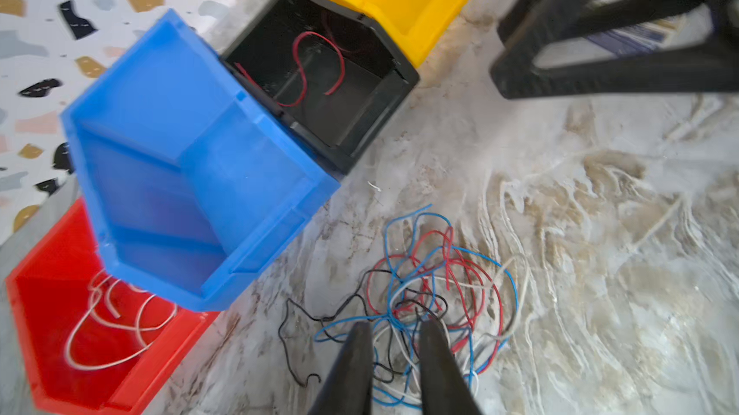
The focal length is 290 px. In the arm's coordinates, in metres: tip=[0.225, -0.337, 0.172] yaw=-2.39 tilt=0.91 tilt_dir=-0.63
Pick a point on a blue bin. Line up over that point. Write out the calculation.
Blue bin: at (180, 152)
Spot straight below the gripper: (443, 319)
Error right in the image ≈ -0.317 m
Error up in the image ≈ 0.179 m
Image right, in the arm's axes = (cos(yaw), sin(yaw)) = (cos(-2.39), sin(-2.39)) = (-0.731, -0.683)
Image up, in the arm's axes = (-sin(yaw), cos(yaw)) = (0.683, -0.731)
Move = error right · image right + error up · image up = -0.317 · (-0.731, -0.683) + 0.179 · (0.683, -0.731) = (0.354, 0.086) m
Goal = tip + move = (0.225, -0.337) + (0.354, 0.086) = (0.579, -0.251) m
Distance to move = √(0.354² + 0.086²) = 0.364 m
Lined up to begin with (within 0.02 m)? 0.364 ≥ 0.02, so no
